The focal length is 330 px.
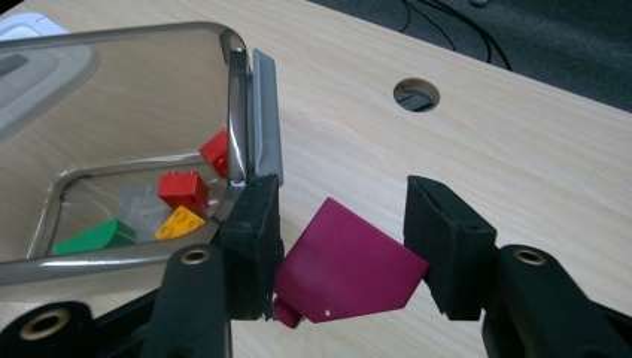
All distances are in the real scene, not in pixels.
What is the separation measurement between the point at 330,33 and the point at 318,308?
38.9 centimetres

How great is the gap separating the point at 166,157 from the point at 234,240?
28.3cm

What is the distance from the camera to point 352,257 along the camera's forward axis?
88 millimetres

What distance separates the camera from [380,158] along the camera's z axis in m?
0.32

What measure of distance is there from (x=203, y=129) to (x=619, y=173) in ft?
1.28

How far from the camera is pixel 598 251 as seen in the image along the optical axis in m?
0.27

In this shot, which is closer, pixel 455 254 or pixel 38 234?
pixel 455 254

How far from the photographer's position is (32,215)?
0.987ft

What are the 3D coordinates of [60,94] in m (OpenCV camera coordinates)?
(-0.200, -0.066, 0.252)

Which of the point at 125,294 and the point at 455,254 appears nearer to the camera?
the point at 455,254

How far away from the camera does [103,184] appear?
311 millimetres

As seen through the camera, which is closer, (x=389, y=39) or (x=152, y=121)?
(x=152, y=121)

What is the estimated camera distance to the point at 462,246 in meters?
0.07

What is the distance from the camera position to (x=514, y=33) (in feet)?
4.43

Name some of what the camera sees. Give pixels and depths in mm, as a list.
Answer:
- magenta sloped brick (351, 269): 87 mm
- yellow brick (179, 223): 265 mm

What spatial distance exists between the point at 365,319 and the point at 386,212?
9.2 cm

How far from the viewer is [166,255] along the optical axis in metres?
0.14

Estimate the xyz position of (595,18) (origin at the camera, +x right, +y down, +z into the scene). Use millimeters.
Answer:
(1204, -688, 1387)
